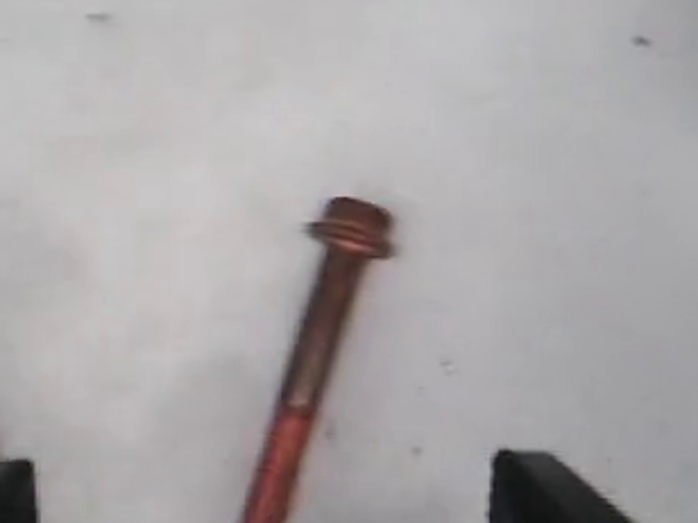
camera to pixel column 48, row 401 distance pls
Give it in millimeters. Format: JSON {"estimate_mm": 269}
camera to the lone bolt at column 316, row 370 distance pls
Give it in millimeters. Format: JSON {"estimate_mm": 261}
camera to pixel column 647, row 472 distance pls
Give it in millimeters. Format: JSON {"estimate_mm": 255}
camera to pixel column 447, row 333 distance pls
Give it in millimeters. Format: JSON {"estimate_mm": 268}
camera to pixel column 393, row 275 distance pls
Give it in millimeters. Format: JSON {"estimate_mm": 274}
